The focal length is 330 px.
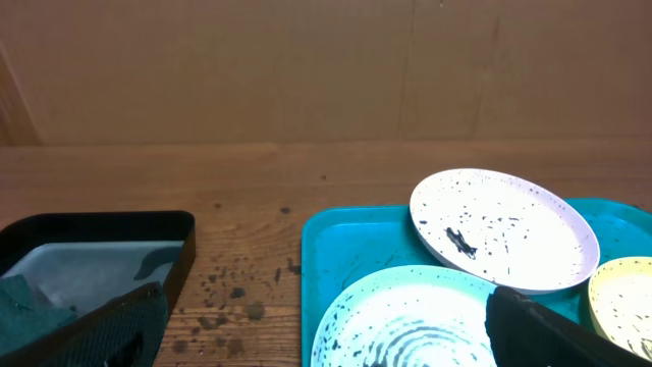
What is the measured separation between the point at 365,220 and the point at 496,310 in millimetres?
304

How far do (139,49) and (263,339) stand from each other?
1.665ft

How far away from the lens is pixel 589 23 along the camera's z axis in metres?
0.542

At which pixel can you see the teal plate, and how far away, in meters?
[408, 321], 0.273 meters

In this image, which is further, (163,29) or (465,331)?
(163,29)

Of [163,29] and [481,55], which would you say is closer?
[163,29]

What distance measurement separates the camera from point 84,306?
0.286m

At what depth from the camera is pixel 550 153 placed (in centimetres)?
57.4

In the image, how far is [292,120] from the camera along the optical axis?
1.983ft

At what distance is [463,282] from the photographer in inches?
11.40

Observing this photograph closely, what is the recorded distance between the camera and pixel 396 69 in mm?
567

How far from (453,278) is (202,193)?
34.0 cm

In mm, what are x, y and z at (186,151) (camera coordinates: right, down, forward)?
(-245, -58, 579)

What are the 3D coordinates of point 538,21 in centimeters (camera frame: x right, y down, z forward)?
(34.8, -26.7, 53.9)

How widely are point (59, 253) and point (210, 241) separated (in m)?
0.151

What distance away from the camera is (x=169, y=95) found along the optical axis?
0.574m

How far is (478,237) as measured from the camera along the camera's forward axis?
355mm

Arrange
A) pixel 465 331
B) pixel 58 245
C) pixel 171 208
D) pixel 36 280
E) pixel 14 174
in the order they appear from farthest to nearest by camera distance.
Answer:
pixel 14 174 → pixel 171 208 → pixel 58 245 → pixel 36 280 → pixel 465 331
